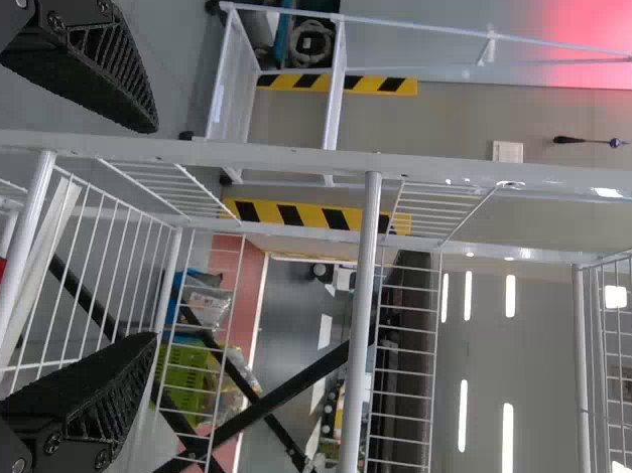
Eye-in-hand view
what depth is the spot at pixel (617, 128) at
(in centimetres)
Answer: Approximately 155.0 cm.
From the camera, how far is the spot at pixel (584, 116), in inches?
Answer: Approximately 62.3 in.
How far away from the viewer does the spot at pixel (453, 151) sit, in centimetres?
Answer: Approximately 161.1 cm.
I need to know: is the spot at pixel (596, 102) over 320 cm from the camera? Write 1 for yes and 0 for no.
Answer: 0
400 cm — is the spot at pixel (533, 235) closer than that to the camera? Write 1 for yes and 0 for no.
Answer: 1
